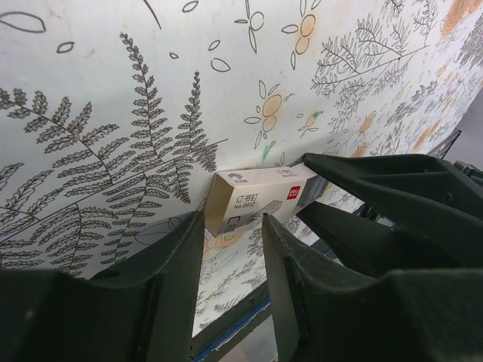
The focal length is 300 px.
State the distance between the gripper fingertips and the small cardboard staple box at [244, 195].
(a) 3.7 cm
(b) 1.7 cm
b
